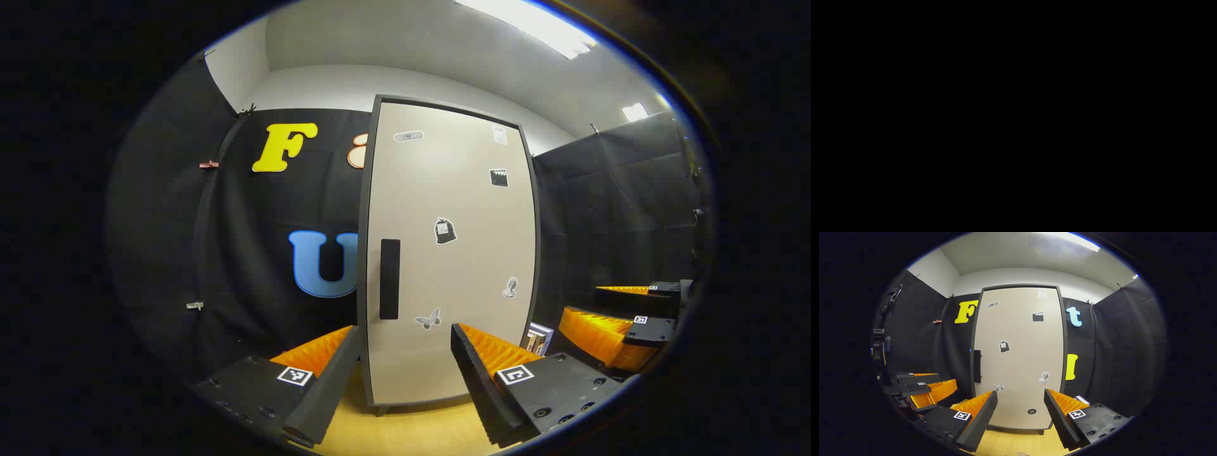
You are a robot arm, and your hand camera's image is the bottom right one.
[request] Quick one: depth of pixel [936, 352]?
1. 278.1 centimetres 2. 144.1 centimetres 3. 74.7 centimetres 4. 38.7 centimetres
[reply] 3. 74.7 centimetres
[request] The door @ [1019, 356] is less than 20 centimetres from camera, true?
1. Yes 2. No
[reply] 2. No
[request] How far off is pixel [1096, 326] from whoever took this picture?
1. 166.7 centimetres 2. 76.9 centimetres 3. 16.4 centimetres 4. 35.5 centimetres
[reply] 2. 76.9 centimetres
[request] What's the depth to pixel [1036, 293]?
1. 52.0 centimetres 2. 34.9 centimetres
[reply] 2. 34.9 centimetres
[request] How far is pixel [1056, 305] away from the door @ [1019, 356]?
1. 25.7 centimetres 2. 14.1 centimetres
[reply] 1. 25.7 centimetres
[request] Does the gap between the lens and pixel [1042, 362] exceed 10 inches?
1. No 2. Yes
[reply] 2. Yes
